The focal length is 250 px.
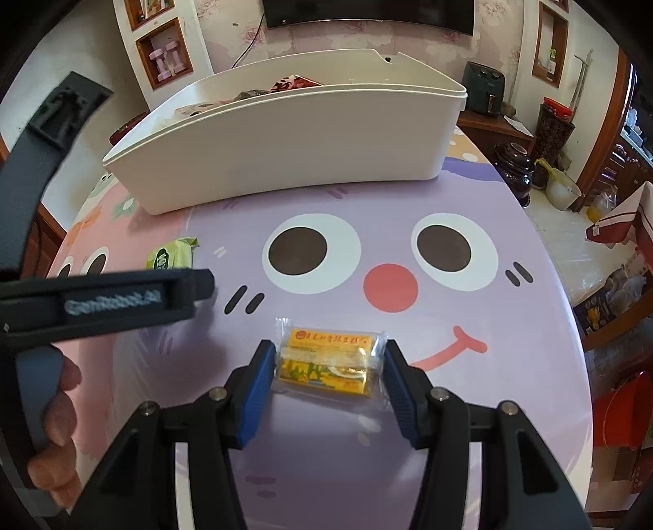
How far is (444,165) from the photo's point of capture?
203mm

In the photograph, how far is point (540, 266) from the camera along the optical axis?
0.140m

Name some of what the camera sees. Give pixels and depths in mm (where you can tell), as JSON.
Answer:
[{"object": "green packet", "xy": [172, 257], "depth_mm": 156}, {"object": "white storage bin", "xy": [286, 143], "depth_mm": 155}, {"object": "clear wrapper", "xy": [327, 363]}]

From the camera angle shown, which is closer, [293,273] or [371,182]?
[293,273]

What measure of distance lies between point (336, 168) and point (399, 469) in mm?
201

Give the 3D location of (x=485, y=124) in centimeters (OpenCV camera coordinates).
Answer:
(78.6, -78.1, 87.8)

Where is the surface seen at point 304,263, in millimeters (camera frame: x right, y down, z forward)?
(-15, -11, 161)

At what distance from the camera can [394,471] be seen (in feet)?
0.308

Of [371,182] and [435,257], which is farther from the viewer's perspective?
[371,182]

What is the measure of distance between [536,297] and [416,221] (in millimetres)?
106

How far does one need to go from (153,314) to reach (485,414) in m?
0.126

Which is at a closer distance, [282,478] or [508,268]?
[282,478]

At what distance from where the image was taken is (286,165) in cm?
17.3

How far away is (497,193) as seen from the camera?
0.182m

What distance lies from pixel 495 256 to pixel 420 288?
0.068 metres

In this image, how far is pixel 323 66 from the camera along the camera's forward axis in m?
0.261

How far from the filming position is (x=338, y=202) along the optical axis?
7.38 inches

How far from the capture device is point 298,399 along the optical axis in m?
0.119
